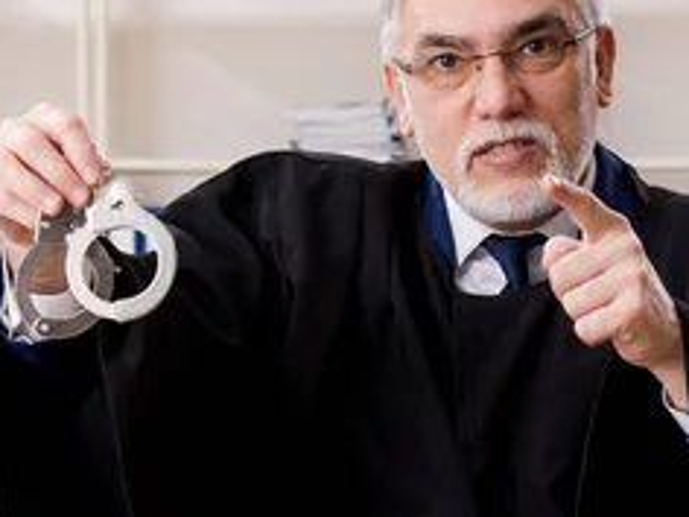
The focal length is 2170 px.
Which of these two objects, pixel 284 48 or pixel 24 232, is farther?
pixel 284 48

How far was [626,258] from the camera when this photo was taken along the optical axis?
1714 millimetres

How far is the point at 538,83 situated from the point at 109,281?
2.12 ft

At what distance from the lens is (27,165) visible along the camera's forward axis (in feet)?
5.64

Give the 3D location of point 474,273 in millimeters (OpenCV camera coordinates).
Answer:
(137, 16, 2291)

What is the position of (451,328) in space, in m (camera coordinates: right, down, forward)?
(0.11, 0.07, 2.24)

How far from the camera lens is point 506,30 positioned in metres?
2.35

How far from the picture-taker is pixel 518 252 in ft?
7.50

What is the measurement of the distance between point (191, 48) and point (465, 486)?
8.98 feet

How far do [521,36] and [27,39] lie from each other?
8.34 feet

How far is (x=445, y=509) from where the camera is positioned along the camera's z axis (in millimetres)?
2126

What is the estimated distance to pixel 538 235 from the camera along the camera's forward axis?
2.31m

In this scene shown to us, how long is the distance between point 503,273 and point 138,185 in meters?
2.52

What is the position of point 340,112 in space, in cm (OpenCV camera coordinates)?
(-1, -30, 442)

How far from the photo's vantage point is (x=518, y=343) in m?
2.20

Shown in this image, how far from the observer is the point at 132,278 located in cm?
201

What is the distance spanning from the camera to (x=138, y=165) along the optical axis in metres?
4.32

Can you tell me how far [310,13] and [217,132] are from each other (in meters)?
0.33

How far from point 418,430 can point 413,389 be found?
0.14 ft
